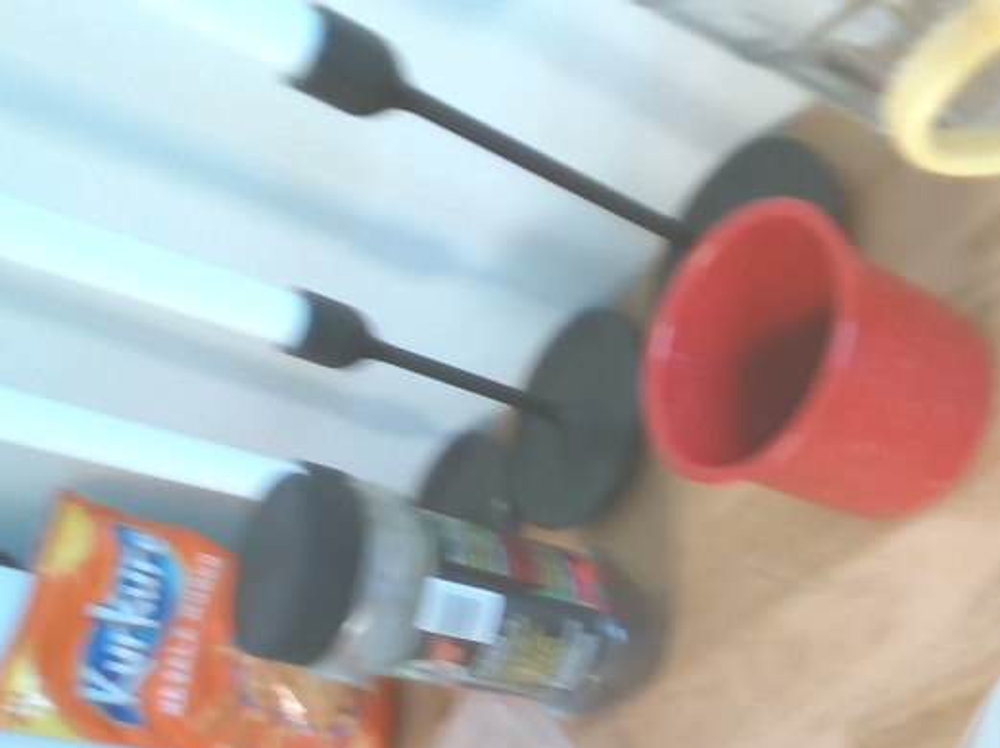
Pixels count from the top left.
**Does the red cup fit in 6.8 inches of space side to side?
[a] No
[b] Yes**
b

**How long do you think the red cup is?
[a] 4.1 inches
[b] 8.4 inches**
a

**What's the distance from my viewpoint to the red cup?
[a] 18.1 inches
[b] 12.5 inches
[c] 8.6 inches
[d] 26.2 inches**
b

